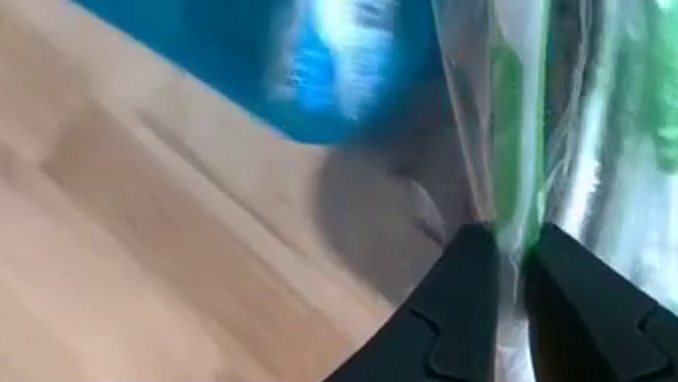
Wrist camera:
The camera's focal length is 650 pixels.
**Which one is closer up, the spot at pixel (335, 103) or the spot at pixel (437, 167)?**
the spot at pixel (335, 103)

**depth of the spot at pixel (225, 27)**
215 mm

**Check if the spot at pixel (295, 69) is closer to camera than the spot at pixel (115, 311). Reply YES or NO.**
YES

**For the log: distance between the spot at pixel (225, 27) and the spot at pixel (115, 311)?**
134 mm

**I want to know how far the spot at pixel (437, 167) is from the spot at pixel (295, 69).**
73 mm

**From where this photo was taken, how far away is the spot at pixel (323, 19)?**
211 mm

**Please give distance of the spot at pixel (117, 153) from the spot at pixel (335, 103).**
122 mm

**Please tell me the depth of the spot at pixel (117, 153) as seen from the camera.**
289 mm

